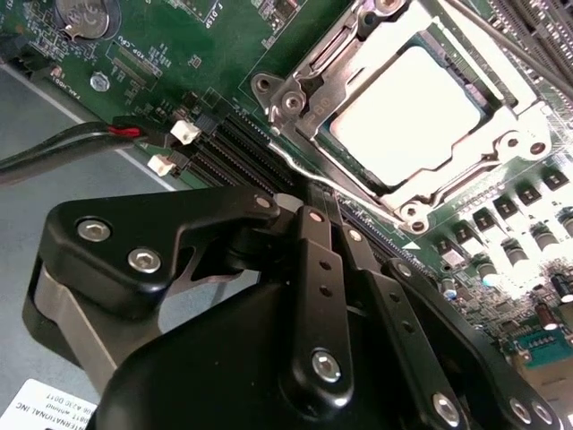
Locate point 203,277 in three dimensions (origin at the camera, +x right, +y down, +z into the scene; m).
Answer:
(-0.024, 0.019, 0.103)

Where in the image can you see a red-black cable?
[116, 132]

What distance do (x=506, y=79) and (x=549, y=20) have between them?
1.9cm

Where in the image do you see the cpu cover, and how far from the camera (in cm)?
(466, 166), 13.9 cm

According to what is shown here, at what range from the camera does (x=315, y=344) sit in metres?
0.07

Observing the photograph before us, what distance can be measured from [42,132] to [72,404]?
0.341 ft

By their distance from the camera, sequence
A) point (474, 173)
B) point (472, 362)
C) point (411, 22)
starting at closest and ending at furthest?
point (472, 362)
point (411, 22)
point (474, 173)

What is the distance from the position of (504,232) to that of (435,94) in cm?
7.4

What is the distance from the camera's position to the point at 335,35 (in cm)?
12.0

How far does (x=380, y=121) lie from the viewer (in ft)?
0.43

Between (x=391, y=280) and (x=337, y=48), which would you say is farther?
(x=337, y=48)

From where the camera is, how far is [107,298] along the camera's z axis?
69 mm

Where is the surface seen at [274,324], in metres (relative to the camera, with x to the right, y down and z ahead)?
(-0.002, 0.024, 0.076)

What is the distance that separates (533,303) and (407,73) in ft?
0.47

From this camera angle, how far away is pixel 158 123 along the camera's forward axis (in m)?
0.14

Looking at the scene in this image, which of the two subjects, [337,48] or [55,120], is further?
[55,120]

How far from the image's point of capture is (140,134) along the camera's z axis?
0.13 meters

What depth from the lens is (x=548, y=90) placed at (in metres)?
0.12

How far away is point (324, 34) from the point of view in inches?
4.86

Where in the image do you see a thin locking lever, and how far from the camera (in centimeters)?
(311, 175), 15.4 centimeters
